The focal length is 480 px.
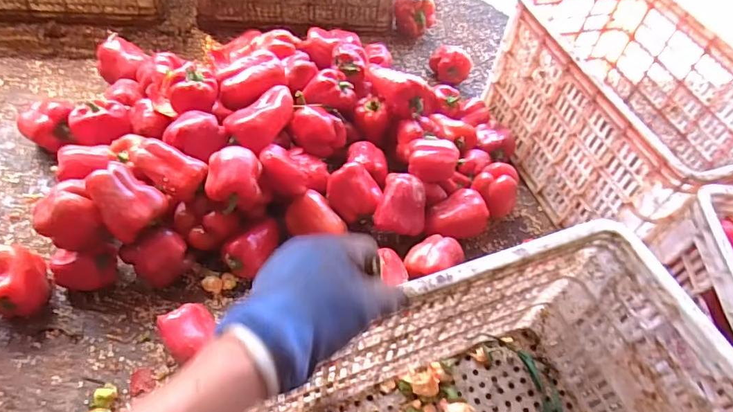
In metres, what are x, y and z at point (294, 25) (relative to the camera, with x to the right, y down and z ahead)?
(-0.181, -0.457, 1.226)

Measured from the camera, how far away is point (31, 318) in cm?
72.0

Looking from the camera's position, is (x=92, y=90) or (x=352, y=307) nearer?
(x=352, y=307)

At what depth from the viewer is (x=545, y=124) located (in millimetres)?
883

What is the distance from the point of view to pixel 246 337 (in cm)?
28.4

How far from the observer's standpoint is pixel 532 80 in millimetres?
893

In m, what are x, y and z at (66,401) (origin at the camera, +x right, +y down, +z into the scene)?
(-0.413, 0.269, 0.658)

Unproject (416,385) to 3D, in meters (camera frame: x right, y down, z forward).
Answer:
(0.071, 0.253, 0.661)

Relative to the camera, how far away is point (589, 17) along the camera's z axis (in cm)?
98.9

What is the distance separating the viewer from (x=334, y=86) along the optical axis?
897 millimetres

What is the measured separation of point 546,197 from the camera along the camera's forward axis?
36.03 inches

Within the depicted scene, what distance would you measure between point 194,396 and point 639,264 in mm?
510

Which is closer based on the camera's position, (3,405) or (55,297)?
(3,405)

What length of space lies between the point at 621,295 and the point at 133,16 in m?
1.218

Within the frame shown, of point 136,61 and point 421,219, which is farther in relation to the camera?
point 136,61

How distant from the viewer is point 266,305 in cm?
30.1

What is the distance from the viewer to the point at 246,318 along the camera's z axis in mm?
291

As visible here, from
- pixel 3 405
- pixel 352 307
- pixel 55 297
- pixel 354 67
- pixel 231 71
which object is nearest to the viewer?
pixel 352 307

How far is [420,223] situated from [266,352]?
56.2cm

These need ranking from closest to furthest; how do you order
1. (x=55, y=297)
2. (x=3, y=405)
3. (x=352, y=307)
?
1. (x=352, y=307)
2. (x=3, y=405)
3. (x=55, y=297)

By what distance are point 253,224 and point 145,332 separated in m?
0.230

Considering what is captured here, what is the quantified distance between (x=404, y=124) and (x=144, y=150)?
446 mm

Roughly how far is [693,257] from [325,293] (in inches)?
21.36
